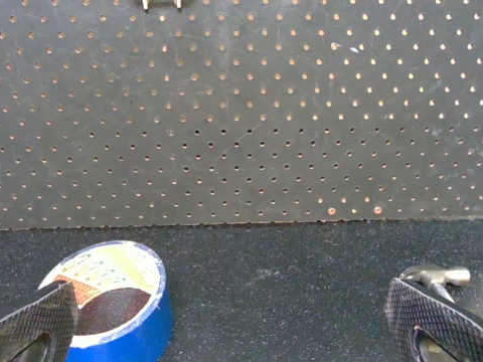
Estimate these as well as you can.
### Tracing a straight line with your finger from the hammer @ (432,276) toward the blue tape roll @ (135,342), do you move right or left?
left

### From the viewpoint of someone looking back toward the camera, is the blue tape roll @ (135,342) on their right or left?
right

